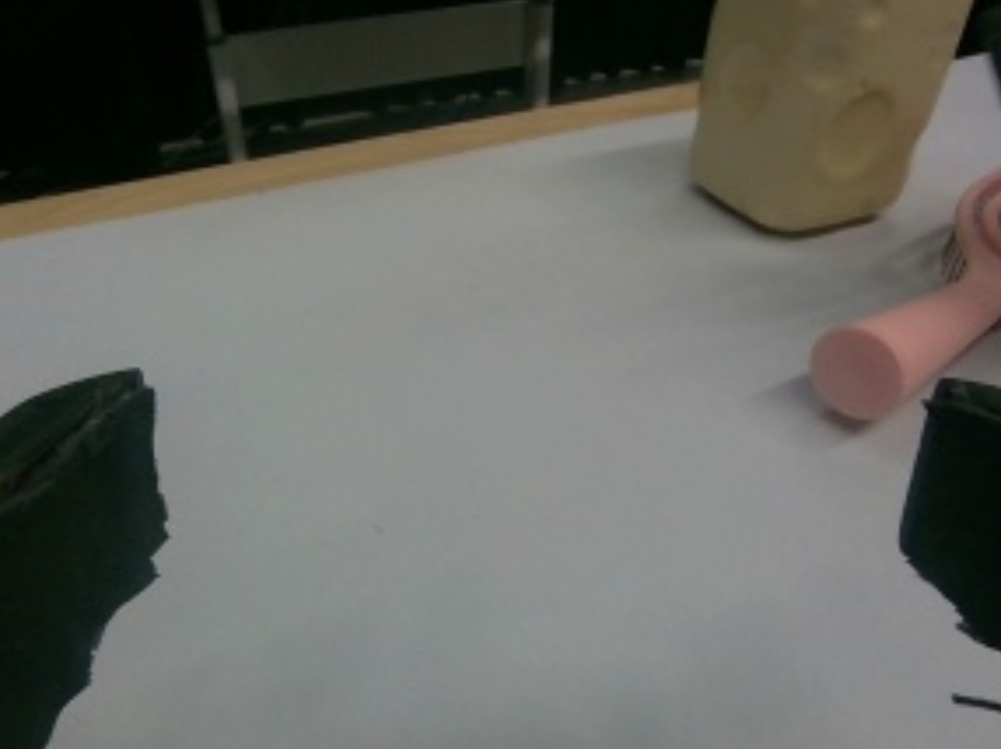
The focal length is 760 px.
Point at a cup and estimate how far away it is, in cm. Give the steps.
Position in the image: (838, 26)
Endpoints: (703, 63), (934, 105)
Apparent size = sqrt((934 - 703)^2 + (105 - 63)^2) = 235 px
Physical size: about 9.9 cm
Distance from the camera = focal length * physical size / apparent size = 760 * 9.9 / 235 = 32.0 cm
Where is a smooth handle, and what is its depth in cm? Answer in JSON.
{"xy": [873, 362], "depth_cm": 23.2}
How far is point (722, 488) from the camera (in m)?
0.228
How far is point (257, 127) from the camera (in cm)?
179.7
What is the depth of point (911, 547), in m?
0.090
